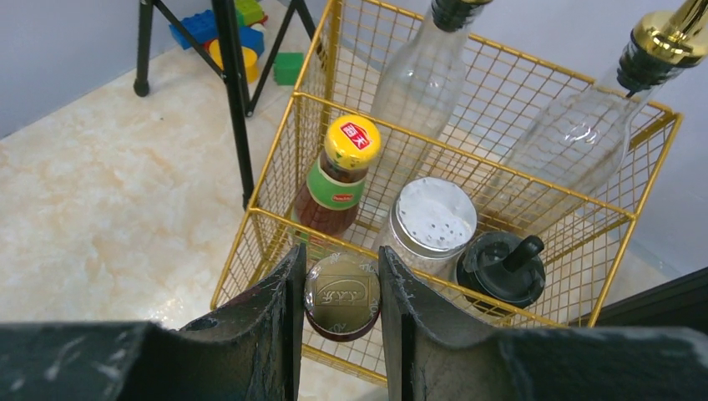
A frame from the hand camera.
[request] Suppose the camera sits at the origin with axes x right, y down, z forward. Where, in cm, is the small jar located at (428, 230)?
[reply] 4.9, 1.8, 23.6
